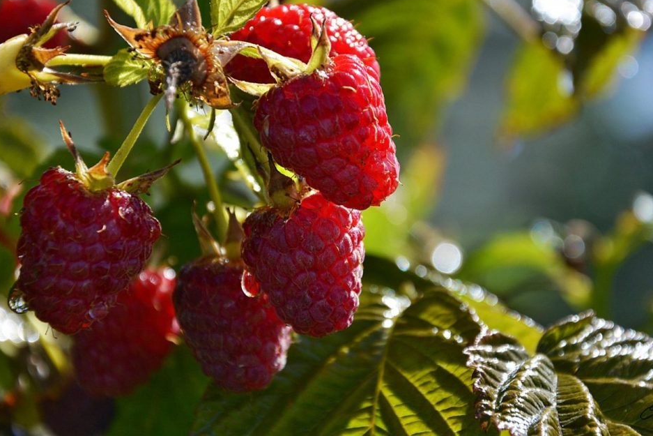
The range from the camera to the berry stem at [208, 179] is 0.183m.
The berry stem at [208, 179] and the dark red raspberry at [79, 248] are 0.023m apart.
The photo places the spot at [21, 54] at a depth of 0.163m.
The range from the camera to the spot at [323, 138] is 0.165m.
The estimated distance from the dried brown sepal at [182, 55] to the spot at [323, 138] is 0.020m.
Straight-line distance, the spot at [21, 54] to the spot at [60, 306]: 0.032m.
